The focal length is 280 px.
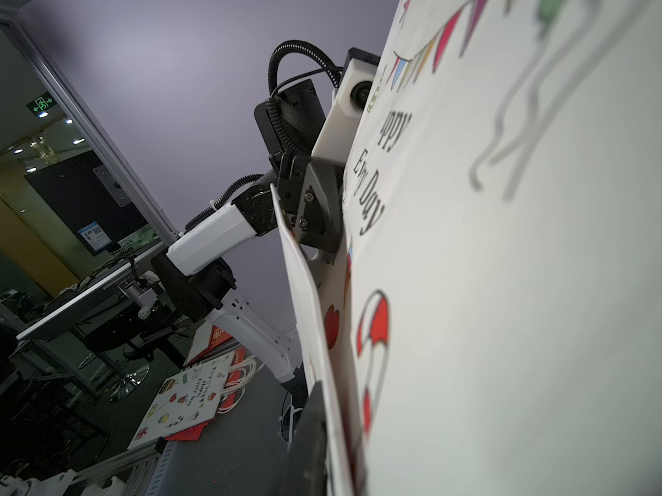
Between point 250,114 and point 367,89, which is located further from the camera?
point 250,114

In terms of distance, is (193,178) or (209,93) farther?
(193,178)

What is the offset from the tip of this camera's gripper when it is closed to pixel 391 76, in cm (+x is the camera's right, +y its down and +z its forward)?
(3.1, -13.4, 5.1)

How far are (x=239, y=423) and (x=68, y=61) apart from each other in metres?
0.853

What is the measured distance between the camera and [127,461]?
29.17 inches

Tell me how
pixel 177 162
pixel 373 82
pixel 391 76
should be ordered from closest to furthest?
pixel 391 76 < pixel 373 82 < pixel 177 162

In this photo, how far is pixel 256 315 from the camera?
516mm

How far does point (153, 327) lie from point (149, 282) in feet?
1.996

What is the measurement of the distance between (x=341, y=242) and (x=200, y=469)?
0.734 m

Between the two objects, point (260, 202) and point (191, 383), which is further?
point (191, 383)

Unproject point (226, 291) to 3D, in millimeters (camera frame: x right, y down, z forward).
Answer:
(-173, 67, 465)

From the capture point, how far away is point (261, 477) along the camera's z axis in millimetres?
569

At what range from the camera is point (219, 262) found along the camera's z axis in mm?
436

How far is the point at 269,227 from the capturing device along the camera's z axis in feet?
1.064

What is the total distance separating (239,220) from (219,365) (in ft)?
2.374

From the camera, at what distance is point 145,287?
84.4 centimetres

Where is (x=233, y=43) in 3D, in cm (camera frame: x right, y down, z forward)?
(-21.4, -42.0, 60.4)

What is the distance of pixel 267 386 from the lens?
0.754m

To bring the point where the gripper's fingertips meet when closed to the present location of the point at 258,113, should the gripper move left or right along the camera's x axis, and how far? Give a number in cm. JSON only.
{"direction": "left", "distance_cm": 7.2}

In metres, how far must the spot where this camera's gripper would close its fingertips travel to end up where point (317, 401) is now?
0.018

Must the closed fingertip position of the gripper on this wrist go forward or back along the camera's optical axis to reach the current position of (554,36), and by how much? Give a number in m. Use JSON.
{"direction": "back", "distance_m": 0.051}

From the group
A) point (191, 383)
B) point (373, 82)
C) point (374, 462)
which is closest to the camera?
point (374, 462)

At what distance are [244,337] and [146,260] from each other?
0.501 metres

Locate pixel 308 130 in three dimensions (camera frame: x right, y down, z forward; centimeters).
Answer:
(-2.1, -10.4, 26.2)

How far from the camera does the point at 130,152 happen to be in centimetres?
68.0

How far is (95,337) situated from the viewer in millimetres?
1348

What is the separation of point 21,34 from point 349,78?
78.9cm
